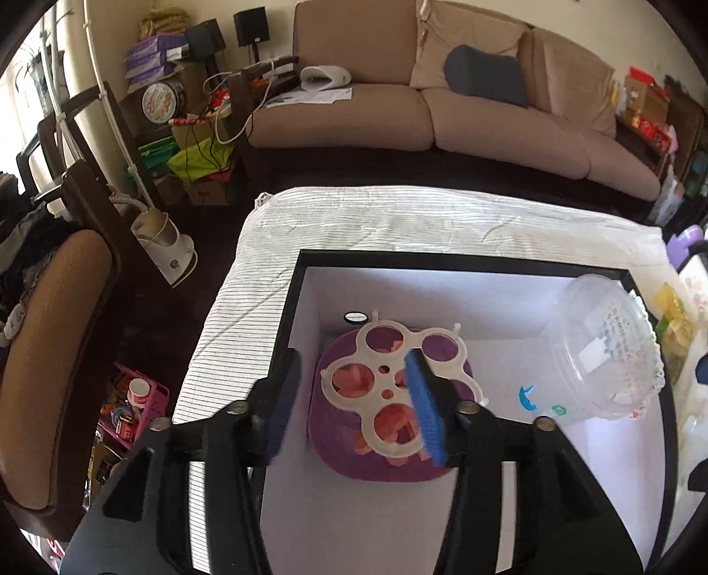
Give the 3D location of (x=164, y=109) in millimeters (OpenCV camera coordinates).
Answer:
(-895, -844, 877)

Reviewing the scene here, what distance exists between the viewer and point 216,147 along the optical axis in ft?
2.776

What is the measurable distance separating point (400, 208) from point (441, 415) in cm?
32.1

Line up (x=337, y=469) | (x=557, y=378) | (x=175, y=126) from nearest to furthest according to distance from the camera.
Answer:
(x=337, y=469) → (x=557, y=378) → (x=175, y=126)

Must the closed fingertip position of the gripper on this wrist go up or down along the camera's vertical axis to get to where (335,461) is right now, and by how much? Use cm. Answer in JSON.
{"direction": "down", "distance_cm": 8.5}

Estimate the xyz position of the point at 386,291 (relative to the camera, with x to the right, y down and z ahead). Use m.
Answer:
(0.023, 0.004, 0.178)

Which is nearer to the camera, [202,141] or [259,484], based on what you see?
[259,484]

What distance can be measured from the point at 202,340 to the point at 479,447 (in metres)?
0.275

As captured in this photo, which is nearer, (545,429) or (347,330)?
(545,429)

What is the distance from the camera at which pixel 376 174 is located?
0.807 meters

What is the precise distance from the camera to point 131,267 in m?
0.542

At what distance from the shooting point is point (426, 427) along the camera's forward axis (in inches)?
3.04

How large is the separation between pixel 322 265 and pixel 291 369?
0.255 ft

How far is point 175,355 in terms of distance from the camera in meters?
0.654

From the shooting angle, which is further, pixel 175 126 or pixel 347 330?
pixel 175 126

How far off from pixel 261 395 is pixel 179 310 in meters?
0.840

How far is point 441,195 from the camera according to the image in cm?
35.6

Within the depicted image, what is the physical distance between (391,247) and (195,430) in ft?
0.922

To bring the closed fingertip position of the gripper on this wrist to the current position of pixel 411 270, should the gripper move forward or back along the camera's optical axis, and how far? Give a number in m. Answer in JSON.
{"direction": "forward", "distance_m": 0.031}

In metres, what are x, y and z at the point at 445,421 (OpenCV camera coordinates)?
(0.027, 0.039, 0.069)

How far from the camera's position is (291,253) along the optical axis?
0.319 m

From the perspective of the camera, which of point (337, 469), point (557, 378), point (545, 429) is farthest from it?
point (557, 378)

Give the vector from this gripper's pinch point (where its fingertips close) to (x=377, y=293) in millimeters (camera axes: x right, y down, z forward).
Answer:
(17, -29, 50)

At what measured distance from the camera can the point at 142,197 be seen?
30.29 inches

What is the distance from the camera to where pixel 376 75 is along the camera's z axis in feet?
3.039

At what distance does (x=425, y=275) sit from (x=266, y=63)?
1026 millimetres

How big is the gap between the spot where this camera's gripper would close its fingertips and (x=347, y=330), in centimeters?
8.5
